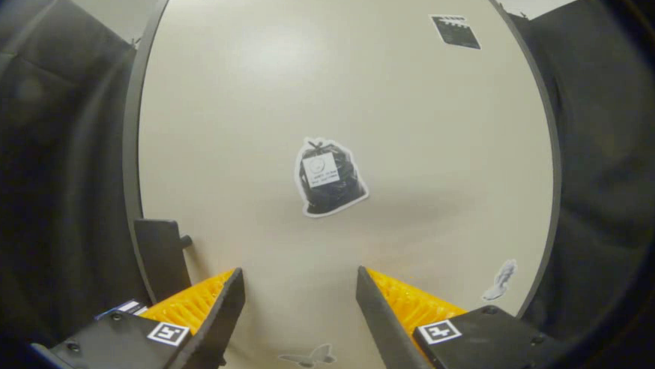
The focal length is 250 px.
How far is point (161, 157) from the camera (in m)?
0.153
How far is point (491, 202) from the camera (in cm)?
14.1
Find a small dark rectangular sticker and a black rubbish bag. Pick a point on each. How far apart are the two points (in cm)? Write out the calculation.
Small dark rectangular sticker: at (453, 28), depth ≈ 14.5 cm
Black rubbish bag: at (333, 187), depth ≈ 14.8 cm
Offset across the image ≈ 18.7 cm
Depth offset = 14.8 - 14.5 = 0.3 cm
Distance = √(offset across the image² + depth offset²) = √(18.7² + 0.3²) = 18.7 cm
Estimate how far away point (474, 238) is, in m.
0.141
